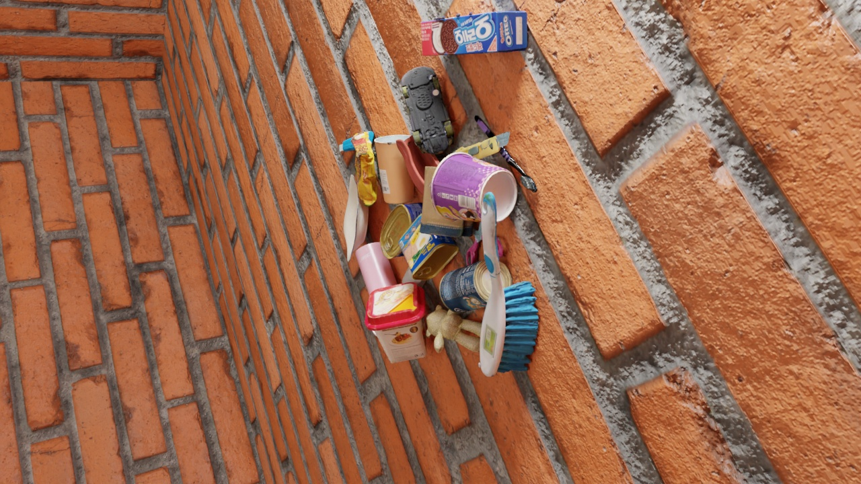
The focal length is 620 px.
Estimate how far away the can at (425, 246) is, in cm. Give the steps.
Edges: (448, 236), (413, 280)
Physical span across the line of sight ≈ 10.2 cm
Apparent span = √((448 - 413)² + (280 - 236)²) = 56 px
Depth = focal length · physical span / apparent span = 620 · 10.2 / 56 = 112.9 cm
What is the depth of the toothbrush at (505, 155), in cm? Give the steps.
Edges: (474, 117), (535, 192)
Physical span across the line of sight ≈ 14.9 cm
Apparent span = √((535 - 474)² + (192 - 117)²) = 97 px
Depth = focal length · physical span / apparent span = 620 · 14.9 / 97 = 95.2 cm
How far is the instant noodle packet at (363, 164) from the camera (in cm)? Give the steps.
Edges: (360, 132), (370, 206)
Physical span across the line of sight ≈ 15.6 cm
Apparent span = √((370 - 360)² + (206 - 132)²) = 75 px
Depth = focal length · physical span / apparent span = 620 · 15.6 / 75 = 129.0 cm
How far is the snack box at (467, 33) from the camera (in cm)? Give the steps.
Edges: (421, 36), (527, 30)
Physical span across the line of sight ≈ 16.3 cm
Apparent span = √((527 - 421)² + (36 - 30)²) = 106 px
Depth = focal length · physical span / apparent span = 620 · 16.3 / 106 = 95.3 cm
